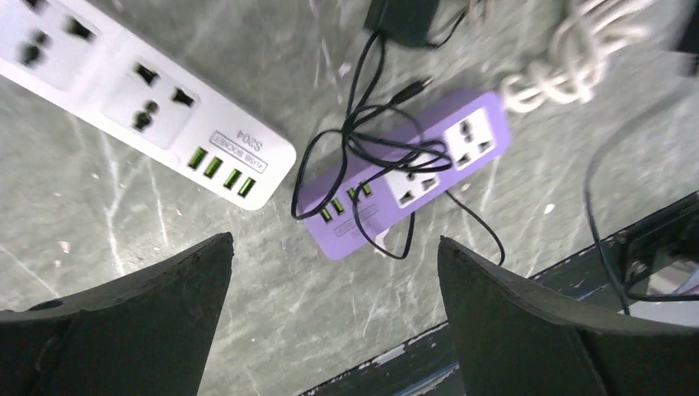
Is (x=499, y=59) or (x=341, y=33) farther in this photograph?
(x=499, y=59)

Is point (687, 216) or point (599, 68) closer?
point (599, 68)

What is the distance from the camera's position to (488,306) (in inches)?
3.68

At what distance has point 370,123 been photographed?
25.2 cm

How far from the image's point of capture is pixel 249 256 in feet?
0.848

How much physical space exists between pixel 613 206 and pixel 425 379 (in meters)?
0.270

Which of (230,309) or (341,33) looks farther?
(230,309)

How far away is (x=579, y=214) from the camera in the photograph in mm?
360

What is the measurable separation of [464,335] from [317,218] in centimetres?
13.6

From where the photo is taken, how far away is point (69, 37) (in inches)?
6.22

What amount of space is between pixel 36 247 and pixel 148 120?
0.114m

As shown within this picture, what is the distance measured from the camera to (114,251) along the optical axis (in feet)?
0.742

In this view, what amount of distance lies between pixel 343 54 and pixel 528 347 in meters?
0.204

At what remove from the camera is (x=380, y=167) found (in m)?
0.231

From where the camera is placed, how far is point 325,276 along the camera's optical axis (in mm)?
286

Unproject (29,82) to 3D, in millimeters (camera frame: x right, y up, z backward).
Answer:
(-144, 53, -159)

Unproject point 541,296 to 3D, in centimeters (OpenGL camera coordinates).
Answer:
(4.6, -2.3, -8.4)

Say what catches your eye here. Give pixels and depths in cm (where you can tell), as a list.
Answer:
- white power strip (140, 107): 17.7 cm
- white cord (569, 58)
